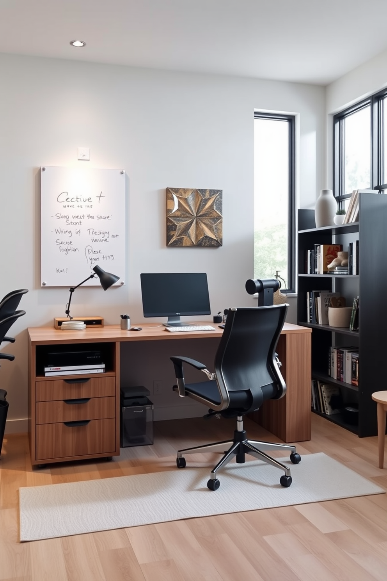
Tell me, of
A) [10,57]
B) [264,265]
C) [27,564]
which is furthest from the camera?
[264,265]

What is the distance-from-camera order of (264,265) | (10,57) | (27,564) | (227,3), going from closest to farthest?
(27,564) → (227,3) → (10,57) → (264,265)

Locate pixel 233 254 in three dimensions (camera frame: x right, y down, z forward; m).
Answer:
(0.33, -0.29, 4.22)

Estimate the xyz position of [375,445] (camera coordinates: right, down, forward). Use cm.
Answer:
(119, 101, 340)

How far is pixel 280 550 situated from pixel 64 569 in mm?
881

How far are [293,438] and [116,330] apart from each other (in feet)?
4.57

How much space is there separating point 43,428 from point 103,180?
5.96 feet

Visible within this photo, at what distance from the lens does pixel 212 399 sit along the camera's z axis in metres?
2.76

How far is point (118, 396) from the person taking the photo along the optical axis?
127 inches

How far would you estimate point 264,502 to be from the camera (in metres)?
2.59

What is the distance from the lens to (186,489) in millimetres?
2736

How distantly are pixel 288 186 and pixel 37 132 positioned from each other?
6.92ft

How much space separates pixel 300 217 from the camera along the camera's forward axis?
14.3 feet

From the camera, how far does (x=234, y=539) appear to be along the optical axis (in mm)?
2258

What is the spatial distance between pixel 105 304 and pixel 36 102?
153 cm

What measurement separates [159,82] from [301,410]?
2.65 meters

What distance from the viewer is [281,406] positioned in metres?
3.51

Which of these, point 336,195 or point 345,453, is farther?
point 336,195

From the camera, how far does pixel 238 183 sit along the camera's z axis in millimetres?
4223

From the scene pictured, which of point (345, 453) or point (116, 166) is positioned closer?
point (345, 453)

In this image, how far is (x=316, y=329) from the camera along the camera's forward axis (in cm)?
429

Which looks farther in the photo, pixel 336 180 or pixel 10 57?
pixel 336 180

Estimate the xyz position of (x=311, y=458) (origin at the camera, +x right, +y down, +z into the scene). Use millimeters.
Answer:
(721, 1023, 3166)
